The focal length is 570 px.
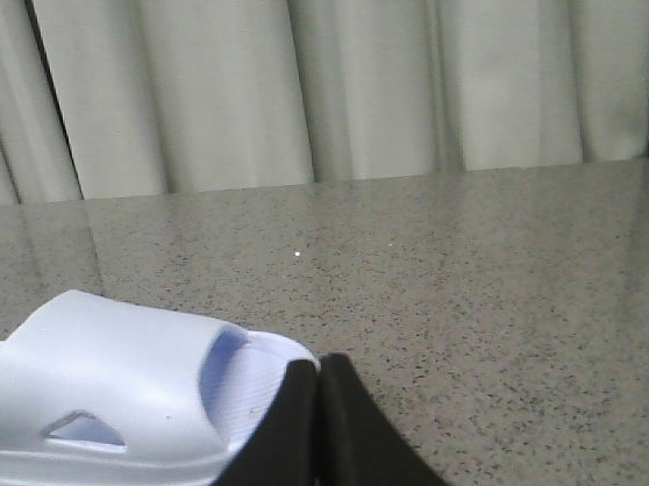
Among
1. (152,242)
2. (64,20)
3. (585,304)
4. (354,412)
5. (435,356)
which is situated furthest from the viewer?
(64,20)

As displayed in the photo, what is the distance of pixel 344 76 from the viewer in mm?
613

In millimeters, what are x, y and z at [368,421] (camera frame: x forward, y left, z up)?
(87, -7, -27)

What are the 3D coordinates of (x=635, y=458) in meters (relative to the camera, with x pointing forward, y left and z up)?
(0.224, -0.121, -0.084)

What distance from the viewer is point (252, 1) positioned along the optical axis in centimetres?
57.4

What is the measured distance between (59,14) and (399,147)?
1.239 feet

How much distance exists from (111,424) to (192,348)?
0.148ft

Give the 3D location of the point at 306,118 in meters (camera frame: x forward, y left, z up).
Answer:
(0.639, 0.020, 0.140)

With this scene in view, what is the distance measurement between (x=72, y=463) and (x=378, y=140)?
1.577 feet

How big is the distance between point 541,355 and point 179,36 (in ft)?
1.644

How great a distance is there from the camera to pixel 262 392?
0.256 meters

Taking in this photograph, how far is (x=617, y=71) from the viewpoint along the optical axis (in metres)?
0.615

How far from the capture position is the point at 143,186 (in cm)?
64.9

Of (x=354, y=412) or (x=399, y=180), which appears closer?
(x=354, y=412)

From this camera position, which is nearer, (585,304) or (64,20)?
(585,304)

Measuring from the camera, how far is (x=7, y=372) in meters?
0.216

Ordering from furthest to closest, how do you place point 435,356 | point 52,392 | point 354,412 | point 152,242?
point 152,242
point 435,356
point 52,392
point 354,412

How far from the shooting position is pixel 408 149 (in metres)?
0.634

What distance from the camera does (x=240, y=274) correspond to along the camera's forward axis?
1.390ft

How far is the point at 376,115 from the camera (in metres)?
0.617

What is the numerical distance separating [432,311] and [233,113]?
37.3 cm

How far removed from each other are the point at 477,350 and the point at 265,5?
1.405ft

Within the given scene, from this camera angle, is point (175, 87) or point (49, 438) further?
point (175, 87)
